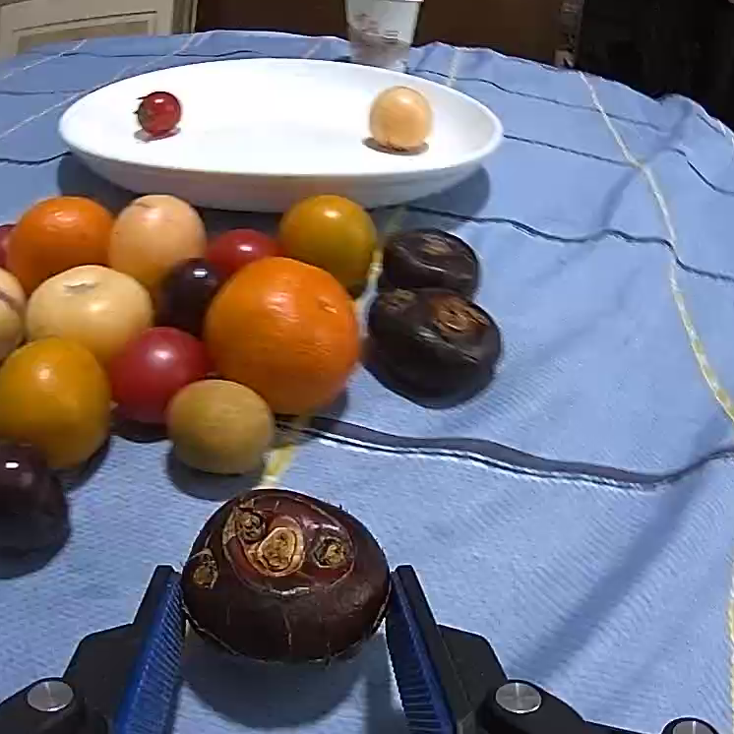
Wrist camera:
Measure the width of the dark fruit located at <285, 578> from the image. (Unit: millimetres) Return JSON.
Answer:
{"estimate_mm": 39}
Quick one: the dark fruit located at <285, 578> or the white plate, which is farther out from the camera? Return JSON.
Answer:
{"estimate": "white plate"}
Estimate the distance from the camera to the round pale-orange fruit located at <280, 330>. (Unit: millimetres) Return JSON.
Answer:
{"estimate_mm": 166}
